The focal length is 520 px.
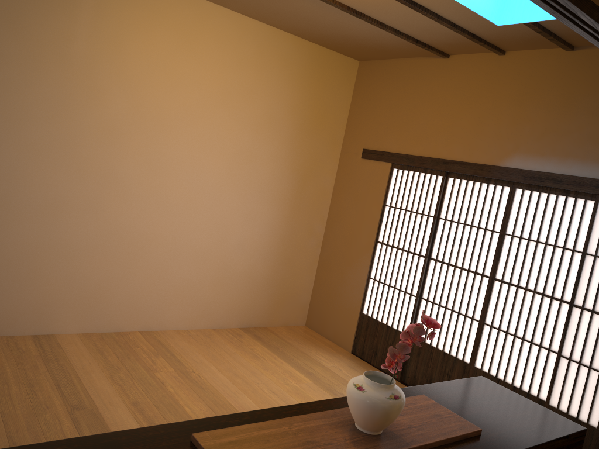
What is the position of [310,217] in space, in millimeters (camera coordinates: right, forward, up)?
(120, 5756, -92)

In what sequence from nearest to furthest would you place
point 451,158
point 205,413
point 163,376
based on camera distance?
1. point 205,413
2. point 163,376
3. point 451,158

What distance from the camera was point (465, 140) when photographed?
14.9 feet

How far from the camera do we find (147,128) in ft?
14.7

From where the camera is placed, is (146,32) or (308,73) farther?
(308,73)

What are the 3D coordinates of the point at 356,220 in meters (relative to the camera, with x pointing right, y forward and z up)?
(0.61, 5.52, -0.11)

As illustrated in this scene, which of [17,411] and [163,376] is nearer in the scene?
[17,411]

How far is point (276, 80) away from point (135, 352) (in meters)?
2.85

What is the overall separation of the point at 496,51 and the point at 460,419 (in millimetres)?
3343

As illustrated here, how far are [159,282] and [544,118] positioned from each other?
3.58m

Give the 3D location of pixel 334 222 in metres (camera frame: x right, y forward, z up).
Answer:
(0.40, 5.79, -0.14)

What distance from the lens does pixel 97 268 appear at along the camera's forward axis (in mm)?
4464

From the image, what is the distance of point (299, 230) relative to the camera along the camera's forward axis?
5.69 metres

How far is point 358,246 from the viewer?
546cm

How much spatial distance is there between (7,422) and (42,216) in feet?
5.51

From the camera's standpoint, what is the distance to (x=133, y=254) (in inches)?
182

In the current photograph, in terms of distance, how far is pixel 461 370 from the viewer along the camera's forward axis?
14.4 ft

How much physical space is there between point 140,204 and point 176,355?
1.34 m

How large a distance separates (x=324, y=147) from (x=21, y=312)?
331 cm

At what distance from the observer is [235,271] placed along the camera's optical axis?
5301 mm

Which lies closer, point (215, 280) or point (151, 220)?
point (151, 220)

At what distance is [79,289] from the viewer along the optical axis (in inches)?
173

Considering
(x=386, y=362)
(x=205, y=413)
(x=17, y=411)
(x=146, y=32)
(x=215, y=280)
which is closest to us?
(x=386, y=362)
